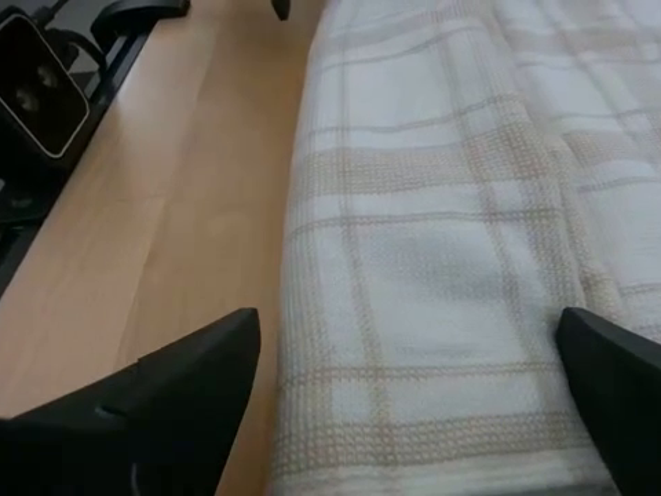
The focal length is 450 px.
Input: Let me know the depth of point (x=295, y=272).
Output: about 11.6 cm
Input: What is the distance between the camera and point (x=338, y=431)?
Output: about 9.1 cm
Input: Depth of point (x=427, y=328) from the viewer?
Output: about 10.4 cm
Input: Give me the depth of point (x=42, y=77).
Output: about 18.3 cm
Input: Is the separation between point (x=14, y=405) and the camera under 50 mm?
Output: no
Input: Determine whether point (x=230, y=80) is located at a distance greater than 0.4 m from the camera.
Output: no
